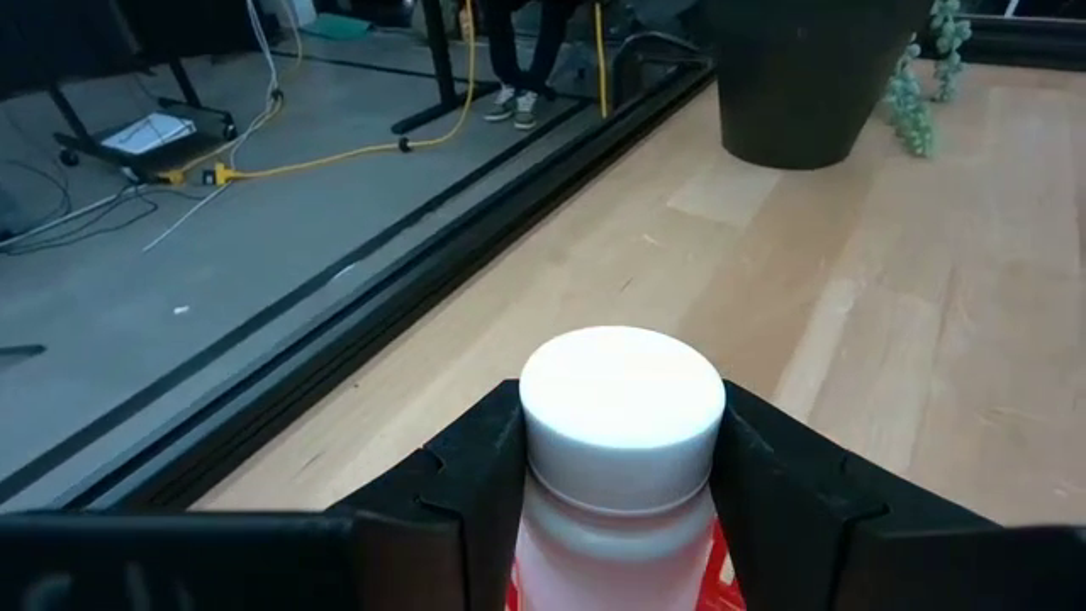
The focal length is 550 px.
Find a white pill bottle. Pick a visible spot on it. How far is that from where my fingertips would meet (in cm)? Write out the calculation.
Where the fingertips would meet: pixel (599, 407), depth: about 11.0 cm
White pill bottle: pixel (623, 399), depth: about 9.0 cm
Forward = object depth - fingertip depth = 9.0 - 11.0 = -2.0 cm
Right of the fingertips: about 0.2 cm
Down from the fingertips: about -0.5 cm
Distance = sqrt(forward^2 + right^2 + down^2) = sqrt((-2.0)^2 + 0.2^2 + (-0.5)^2) = 2.1 cm
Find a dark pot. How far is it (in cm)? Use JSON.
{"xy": [808, 51], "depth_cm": 27.8}
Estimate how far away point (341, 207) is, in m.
2.081
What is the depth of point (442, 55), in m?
2.682
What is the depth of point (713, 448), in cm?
9.0
